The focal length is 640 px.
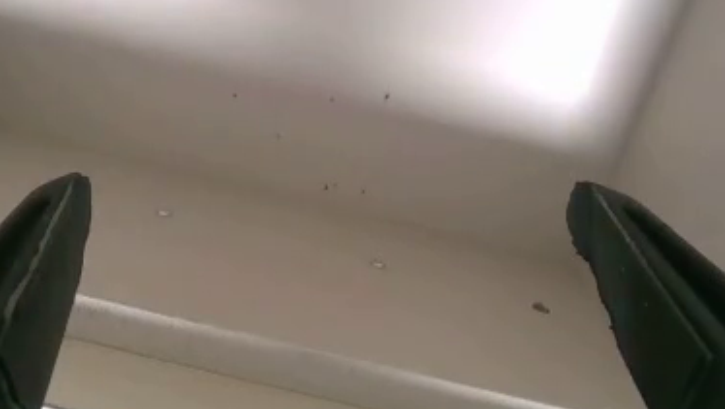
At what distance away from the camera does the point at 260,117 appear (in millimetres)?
318

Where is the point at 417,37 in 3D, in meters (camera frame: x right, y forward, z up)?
(0.025, 0.309, 0.080)

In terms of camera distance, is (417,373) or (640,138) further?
(640,138)

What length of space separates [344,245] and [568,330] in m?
0.10

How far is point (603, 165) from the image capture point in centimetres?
32.9

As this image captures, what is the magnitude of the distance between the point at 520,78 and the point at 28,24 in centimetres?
24.6

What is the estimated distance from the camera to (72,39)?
12.06 inches

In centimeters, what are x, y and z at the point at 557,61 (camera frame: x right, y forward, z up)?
(9.2, 31.5, 6.8)

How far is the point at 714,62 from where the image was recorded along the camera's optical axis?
0.27 m

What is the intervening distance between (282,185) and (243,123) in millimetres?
38

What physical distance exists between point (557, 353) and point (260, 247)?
0.12 meters

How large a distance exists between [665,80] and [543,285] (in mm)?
108

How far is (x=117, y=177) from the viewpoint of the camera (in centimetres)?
29.7

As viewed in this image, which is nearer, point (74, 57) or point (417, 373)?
point (417, 373)

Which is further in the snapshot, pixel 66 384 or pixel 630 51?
pixel 630 51

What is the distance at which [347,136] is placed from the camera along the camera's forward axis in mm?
322

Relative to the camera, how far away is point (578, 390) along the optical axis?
23.2 cm

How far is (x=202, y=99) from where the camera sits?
0.32m

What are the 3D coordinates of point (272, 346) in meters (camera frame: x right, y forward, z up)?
(-0.030, 0.207, -0.047)

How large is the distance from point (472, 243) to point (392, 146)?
0.215 ft

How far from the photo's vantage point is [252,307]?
221 mm
